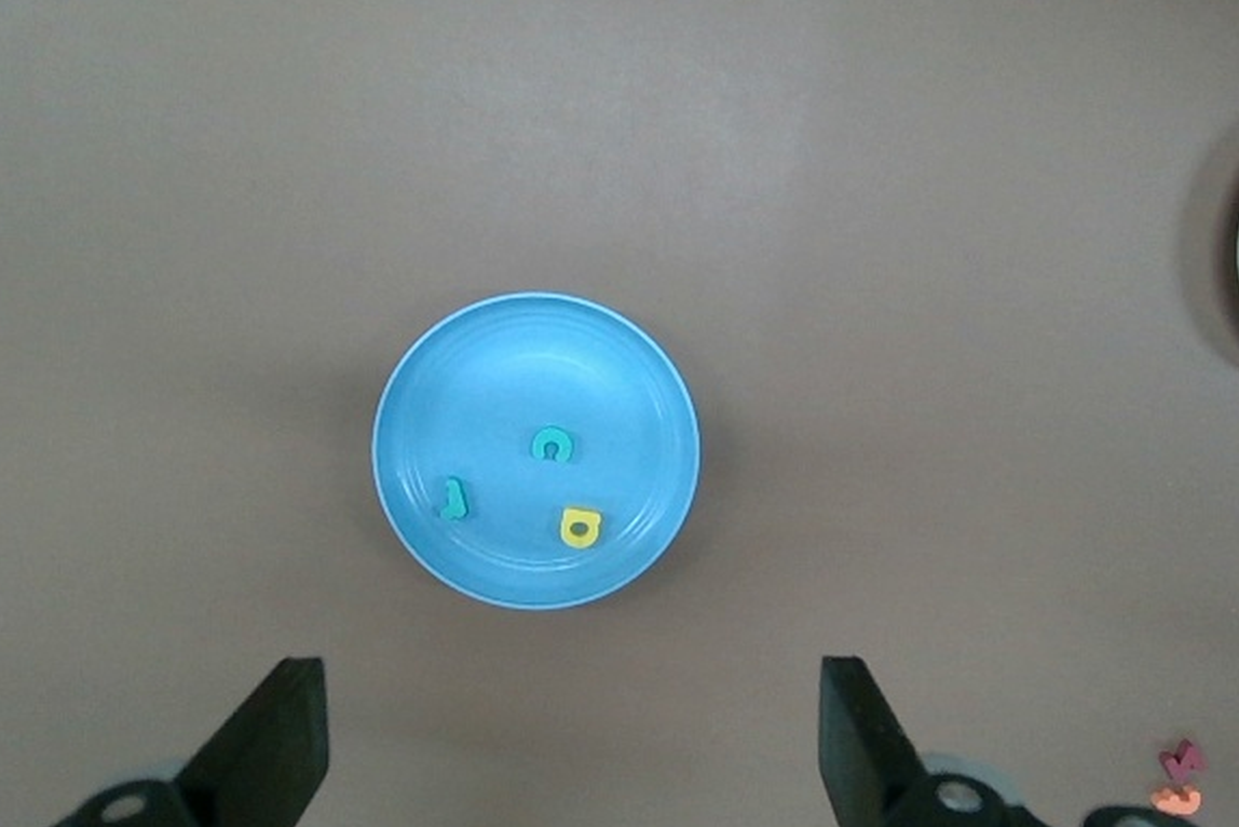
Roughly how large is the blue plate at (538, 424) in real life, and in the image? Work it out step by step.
True span ≈ 19.9 cm
Edge pixels: (372, 451), (698, 451)
Span in pixels = 698 − 372 = 326 px
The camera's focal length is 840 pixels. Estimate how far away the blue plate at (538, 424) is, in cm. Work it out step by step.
Depth = focal length × true span / span in pixels = 840 × 19.9 / 326 = 51.3 cm
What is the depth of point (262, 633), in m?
0.544
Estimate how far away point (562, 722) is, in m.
0.561
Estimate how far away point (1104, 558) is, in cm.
56.2
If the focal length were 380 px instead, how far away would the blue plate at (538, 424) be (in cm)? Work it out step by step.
Depth = focal length × true span / span in pixels = 380 × 19.9 / 326 = 23.2 cm
